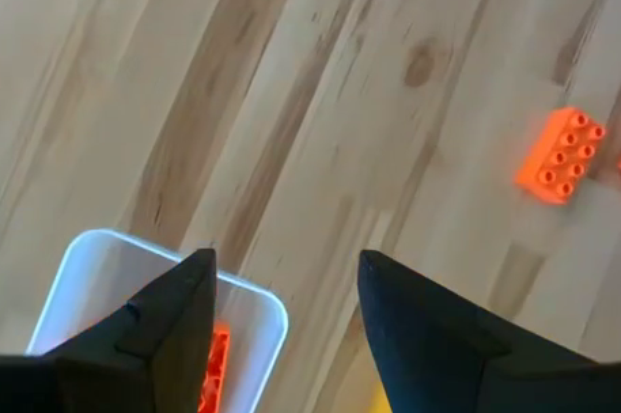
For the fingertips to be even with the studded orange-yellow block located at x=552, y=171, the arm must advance twenty-one centimetres.
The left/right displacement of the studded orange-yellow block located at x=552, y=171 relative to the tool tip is twenty-one centimetres right.
